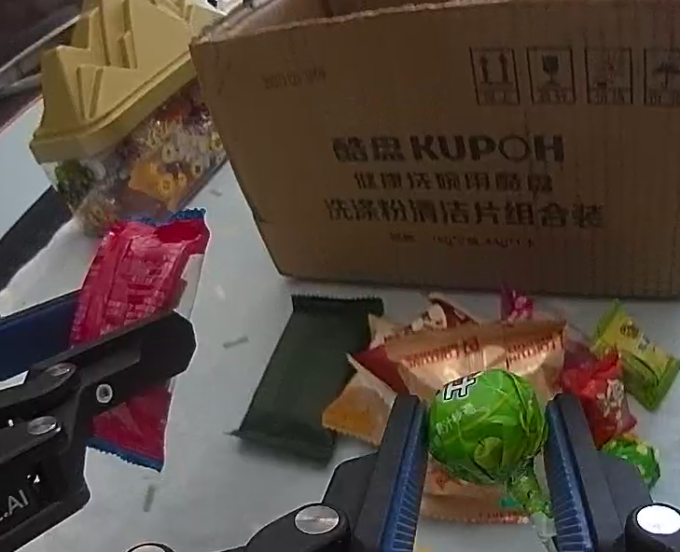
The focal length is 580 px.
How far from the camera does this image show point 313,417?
9.97 inches

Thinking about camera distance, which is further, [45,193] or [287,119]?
[45,193]

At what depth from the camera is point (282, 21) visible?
1.033ft

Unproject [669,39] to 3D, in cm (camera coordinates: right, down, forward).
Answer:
(10.7, -8.1, 15.7)

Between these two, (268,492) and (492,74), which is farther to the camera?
(268,492)

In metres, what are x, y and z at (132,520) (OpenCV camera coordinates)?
(-0.107, 0.117, 0.252)

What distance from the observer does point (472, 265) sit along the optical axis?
27.2cm

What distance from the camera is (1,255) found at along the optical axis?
117.0 centimetres

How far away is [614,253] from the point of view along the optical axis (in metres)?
0.23

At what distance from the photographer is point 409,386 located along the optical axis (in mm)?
208

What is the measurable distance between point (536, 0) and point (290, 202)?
0.16 metres

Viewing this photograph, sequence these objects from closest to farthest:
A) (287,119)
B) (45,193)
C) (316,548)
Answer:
(316,548) → (287,119) → (45,193)

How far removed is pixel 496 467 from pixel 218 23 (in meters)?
0.25

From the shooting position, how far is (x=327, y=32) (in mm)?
213

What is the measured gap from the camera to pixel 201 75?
255 mm

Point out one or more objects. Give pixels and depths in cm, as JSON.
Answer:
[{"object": "red packet", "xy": [137, 268], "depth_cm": 16.9}, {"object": "dark green bar", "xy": [310, 379], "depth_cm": 26.9}, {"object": "green lollipop", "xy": [489, 431], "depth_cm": 9.9}, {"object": "box", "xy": [478, 118], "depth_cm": 21.3}]

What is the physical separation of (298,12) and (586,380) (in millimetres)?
268

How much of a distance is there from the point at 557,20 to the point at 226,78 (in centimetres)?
14.9
